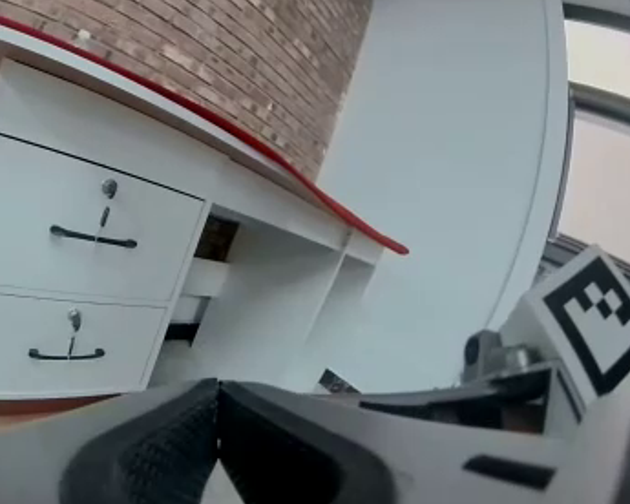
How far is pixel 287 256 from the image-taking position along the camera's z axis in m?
0.936

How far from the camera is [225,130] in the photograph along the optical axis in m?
0.312

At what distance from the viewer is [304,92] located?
4.274ft

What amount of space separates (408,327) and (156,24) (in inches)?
60.32

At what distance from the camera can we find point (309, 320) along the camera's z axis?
2.822ft

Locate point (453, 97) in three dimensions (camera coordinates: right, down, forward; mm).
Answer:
(735, -740, 1315)

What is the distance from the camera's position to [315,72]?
1323 mm

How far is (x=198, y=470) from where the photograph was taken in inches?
3.17

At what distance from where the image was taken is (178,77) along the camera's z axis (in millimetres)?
767

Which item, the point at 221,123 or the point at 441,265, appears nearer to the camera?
the point at 221,123

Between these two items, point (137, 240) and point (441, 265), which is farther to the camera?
point (441, 265)

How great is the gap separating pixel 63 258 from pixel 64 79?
8.49 inches

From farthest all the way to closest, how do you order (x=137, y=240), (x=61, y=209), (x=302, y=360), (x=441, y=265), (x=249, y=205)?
(x=441, y=265)
(x=302, y=360)
(x=249, y=205)
(x=137, y=240)
(x=61, y=209)

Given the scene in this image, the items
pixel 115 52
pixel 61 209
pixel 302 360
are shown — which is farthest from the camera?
pixel 302 360

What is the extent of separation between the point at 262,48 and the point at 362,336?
1.372 meters

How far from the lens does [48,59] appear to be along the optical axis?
13.2 centimetres

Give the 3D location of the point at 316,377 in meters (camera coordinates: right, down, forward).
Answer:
(0.028, 0.531, 1.162)

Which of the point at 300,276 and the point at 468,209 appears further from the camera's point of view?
the point at 468,209

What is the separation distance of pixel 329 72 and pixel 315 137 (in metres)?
0.381

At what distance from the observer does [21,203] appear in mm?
181

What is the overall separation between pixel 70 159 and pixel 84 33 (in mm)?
561

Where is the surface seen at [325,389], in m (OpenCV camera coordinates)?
(0.084, 0.690, 1.365)

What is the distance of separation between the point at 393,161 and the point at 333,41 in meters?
0.743
